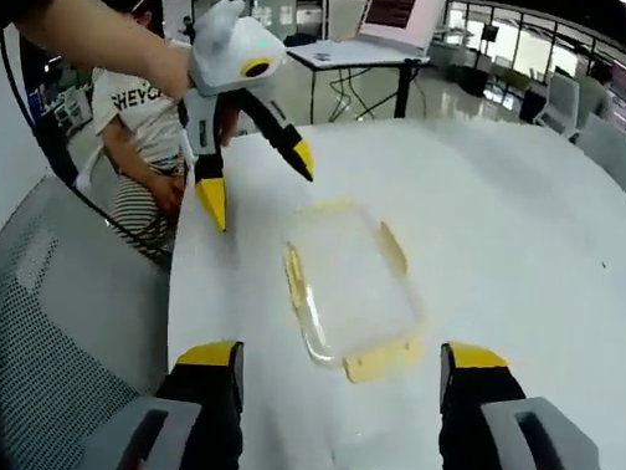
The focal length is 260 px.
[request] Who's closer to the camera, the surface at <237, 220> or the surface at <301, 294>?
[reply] The surface at <301, 294>.
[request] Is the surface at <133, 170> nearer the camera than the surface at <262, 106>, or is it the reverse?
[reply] The surface at <262, 106>.
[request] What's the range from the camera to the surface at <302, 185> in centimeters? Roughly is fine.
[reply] 36 cm.
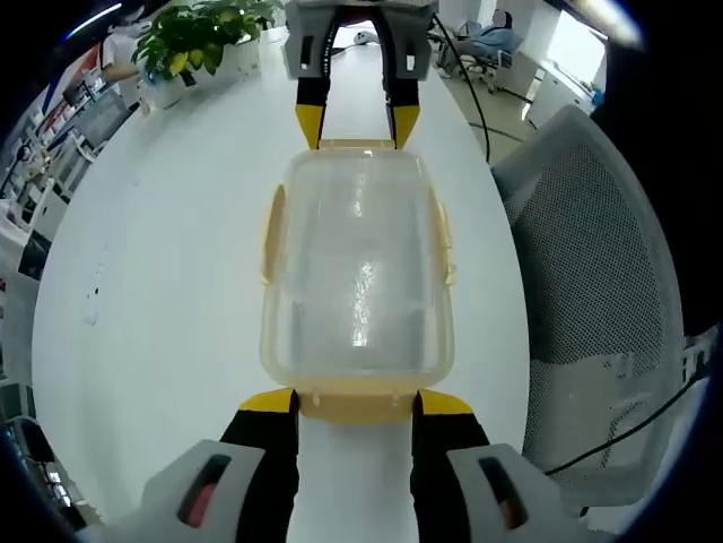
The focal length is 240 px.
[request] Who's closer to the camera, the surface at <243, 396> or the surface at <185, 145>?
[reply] The surface at <243, 396>.
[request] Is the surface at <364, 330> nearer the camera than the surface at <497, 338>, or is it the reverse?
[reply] The surface at <364, 330>.
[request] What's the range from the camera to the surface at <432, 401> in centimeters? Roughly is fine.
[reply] 9 cm.
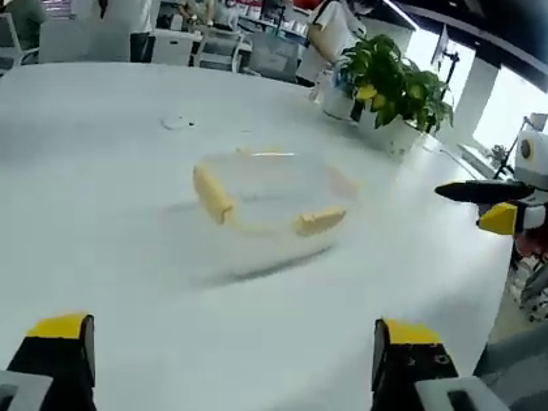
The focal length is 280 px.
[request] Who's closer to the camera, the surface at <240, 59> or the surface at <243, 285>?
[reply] The surface at <243, 285>.
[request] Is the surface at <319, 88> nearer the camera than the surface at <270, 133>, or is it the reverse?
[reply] The surface at <270, 133>.
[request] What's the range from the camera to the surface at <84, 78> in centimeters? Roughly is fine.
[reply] 56 cm.
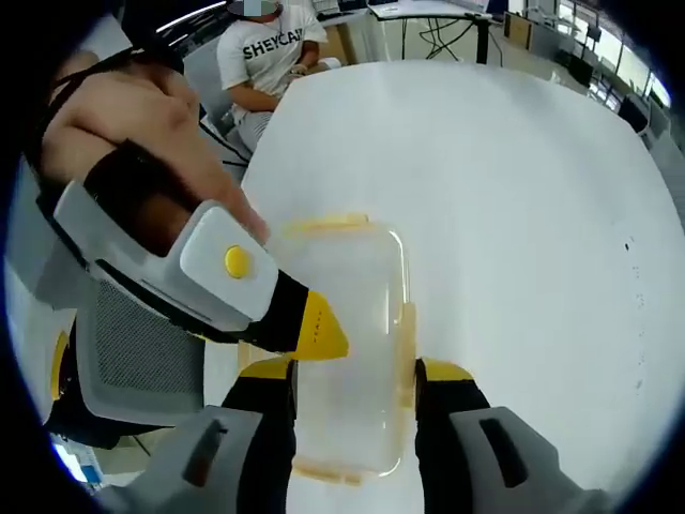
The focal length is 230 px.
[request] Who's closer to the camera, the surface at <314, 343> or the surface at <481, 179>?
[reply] The surface at <314, 343>.
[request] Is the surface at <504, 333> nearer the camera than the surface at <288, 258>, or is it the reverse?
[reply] The surface at <504, 333>.
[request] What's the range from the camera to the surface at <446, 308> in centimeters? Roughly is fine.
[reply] 18 cm.
